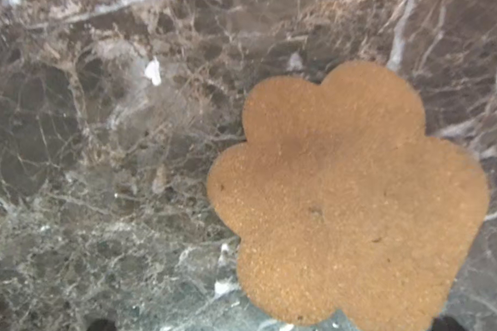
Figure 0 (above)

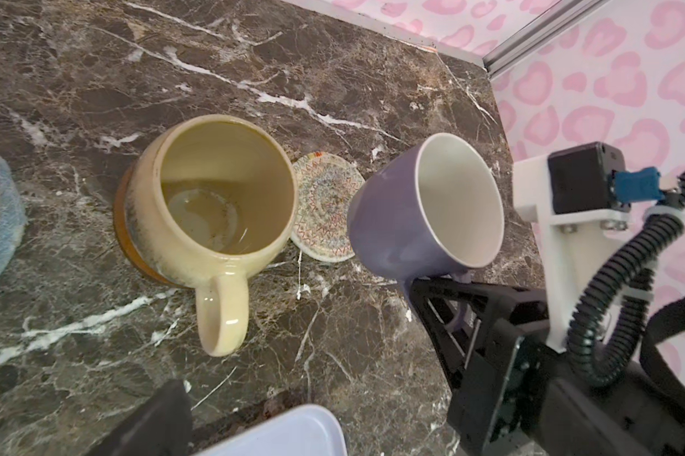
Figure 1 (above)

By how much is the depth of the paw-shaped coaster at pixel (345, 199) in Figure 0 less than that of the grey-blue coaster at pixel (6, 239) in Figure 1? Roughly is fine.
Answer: 2 inches
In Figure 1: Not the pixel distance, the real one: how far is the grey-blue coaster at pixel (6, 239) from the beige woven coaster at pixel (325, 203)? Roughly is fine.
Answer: 9 inches
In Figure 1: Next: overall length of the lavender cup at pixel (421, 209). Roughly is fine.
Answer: 5 inches
